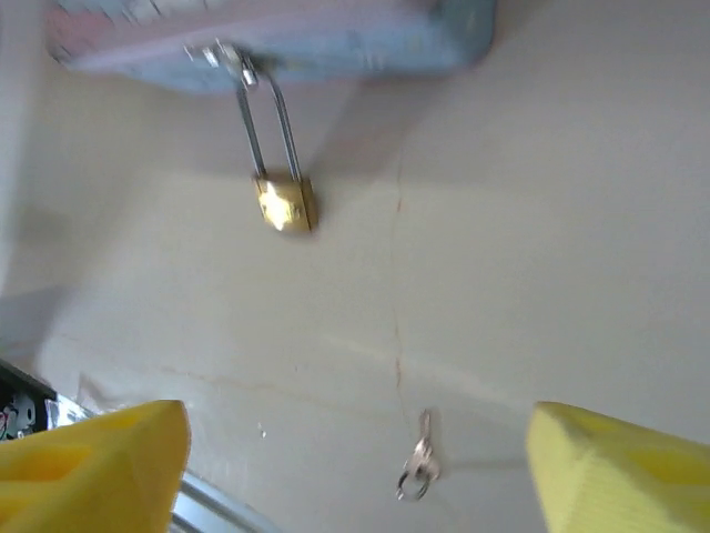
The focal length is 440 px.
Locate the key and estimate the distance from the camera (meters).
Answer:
(417, 469), 0.205 meters

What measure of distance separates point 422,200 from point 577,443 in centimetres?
12.8

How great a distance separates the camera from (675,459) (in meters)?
0.07

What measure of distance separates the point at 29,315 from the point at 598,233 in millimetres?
432

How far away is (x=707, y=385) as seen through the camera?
0.15 meters

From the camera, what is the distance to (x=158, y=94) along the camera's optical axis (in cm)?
26.2

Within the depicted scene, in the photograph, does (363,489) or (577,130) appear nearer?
(577,130)

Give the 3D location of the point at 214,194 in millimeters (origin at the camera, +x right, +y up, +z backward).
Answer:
(-79, 41, -248)

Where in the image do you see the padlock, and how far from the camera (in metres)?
(285,203), 0.202 metres

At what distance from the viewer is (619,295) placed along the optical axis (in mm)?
156

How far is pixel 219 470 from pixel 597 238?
252mm

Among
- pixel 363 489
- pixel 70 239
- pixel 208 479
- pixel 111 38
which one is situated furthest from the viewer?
pixel 70 239

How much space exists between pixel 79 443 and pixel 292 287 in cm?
15.8

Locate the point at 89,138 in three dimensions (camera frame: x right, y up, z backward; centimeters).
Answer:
(-18.4, 8.9, -30.1)

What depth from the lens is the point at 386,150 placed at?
19.3 cm

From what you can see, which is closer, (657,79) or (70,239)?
(657,79)

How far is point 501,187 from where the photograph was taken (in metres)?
0.17

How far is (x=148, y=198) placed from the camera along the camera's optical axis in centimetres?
27.7

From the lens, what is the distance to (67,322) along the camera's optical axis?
1.131 ft
